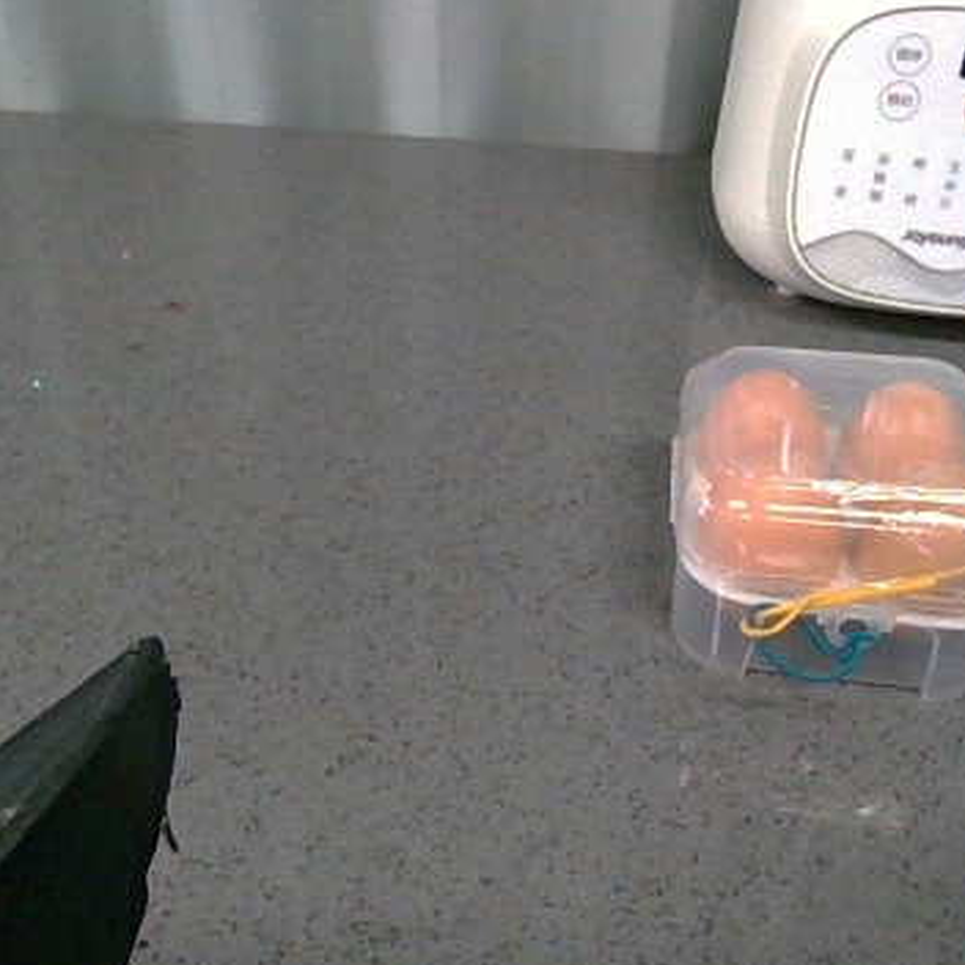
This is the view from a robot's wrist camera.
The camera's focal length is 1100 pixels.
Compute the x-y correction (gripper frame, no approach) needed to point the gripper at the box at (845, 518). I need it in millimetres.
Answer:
81 mm to the right / 99 mm down
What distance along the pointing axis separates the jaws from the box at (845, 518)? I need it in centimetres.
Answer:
roughly 17.8 cm
